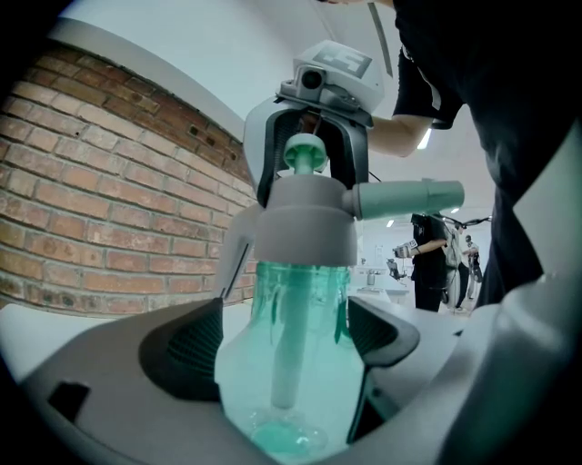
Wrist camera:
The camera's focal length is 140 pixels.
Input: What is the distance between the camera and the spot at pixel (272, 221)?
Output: roughly 74 mm
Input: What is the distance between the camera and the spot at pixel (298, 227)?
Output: roughly 67 mm
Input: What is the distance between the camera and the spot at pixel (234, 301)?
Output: roughly 510 mm
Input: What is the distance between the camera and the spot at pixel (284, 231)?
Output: roughly 69 mm
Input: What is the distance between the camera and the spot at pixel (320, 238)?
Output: roughly 66 mm
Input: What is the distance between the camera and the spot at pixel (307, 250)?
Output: roughly 65 mm
